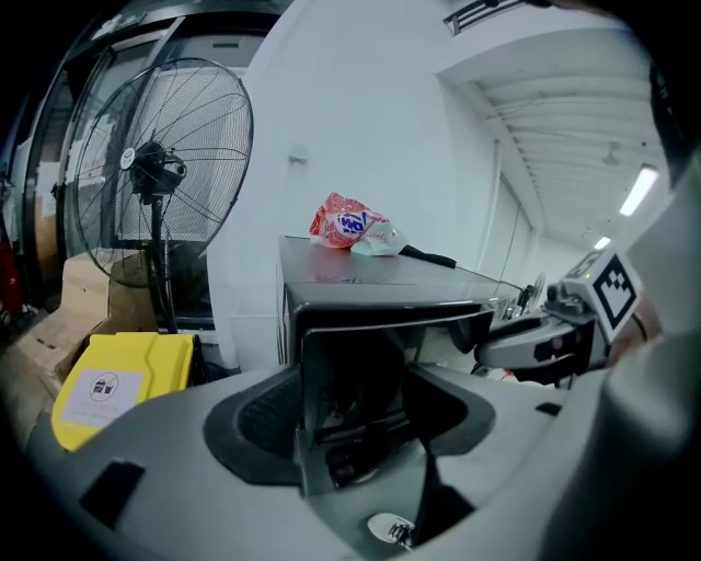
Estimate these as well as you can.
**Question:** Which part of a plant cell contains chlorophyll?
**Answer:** The chloroplast

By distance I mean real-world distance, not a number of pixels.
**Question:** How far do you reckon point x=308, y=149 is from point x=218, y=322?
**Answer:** 101.0 cm

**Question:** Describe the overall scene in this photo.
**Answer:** A wide-angle view from a gripper shows an indoor space with white walls and bright ceiling lights on the right. A crumpled red and white package rests on a dark, boxy surface in the middle. On the left are a large black fan, some cardboard and a yellow lid with a label on it.

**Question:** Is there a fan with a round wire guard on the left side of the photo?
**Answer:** Yes, a large fan with a round wire guard stands on the left.

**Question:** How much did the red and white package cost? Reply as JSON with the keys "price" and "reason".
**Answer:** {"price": null, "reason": "The photo doesn't show what the package cost."}

